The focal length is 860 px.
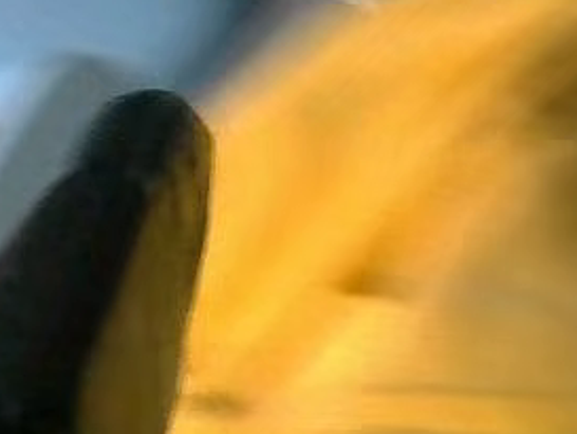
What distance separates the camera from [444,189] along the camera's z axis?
0.209 metres

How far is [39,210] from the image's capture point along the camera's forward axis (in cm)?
7.6

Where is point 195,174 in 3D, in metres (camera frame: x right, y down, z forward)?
(-0.010, -0.005, 0.097)

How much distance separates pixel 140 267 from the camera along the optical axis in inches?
2.92

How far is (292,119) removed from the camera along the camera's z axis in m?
0.247

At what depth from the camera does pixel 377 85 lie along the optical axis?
0.237 m

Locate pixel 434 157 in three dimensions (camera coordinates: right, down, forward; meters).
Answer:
(0.038, -0.015, 0.216)

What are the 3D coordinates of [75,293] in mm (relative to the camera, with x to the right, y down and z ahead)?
(-16, 6, 66)

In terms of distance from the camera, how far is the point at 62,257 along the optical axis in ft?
0.226

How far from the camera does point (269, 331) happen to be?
0.217 metres

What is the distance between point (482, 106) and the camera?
0.217 meters

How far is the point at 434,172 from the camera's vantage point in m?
0.214

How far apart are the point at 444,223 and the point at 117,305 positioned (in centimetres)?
14.3
